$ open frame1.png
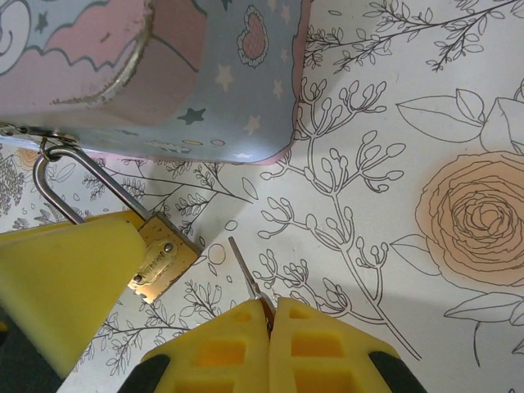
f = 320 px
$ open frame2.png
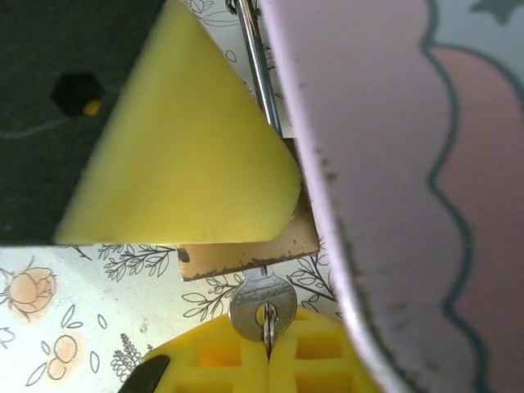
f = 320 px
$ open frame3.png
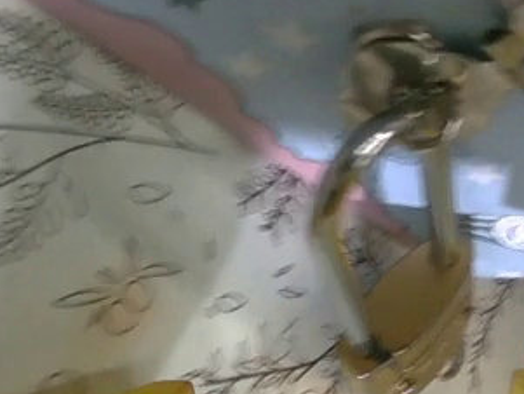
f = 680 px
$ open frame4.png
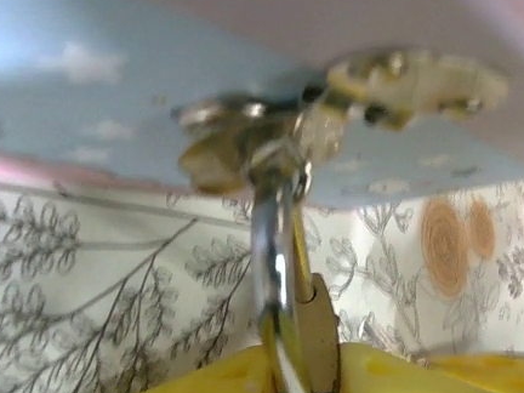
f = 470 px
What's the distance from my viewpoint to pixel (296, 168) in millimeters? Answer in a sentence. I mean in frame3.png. It's roughly 126 mm from the lens.
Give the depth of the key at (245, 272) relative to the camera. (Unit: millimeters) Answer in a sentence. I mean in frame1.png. It's 127 mm away.
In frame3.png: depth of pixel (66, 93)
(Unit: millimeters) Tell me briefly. About 99 mm from the camera.
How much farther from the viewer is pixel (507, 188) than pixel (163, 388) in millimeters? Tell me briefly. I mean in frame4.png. 169 mm farther.
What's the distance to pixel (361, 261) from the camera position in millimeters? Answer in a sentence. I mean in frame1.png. It's about 107 mm away.
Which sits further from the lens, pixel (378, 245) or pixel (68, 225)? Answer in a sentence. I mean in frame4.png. Pixel (378, 245) is the more distant one.
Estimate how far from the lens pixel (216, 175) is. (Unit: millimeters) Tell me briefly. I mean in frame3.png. Depth: 116 mm.
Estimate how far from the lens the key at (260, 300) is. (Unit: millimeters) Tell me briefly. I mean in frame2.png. 75 mm, roughly.
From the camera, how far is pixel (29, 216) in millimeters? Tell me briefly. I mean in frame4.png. 79 mm.
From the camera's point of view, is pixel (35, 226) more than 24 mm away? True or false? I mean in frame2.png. True
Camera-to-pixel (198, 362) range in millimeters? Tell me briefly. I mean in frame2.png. Somewhere near 68 mm.
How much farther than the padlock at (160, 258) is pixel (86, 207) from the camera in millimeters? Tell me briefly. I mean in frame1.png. Looks like 51 mm.
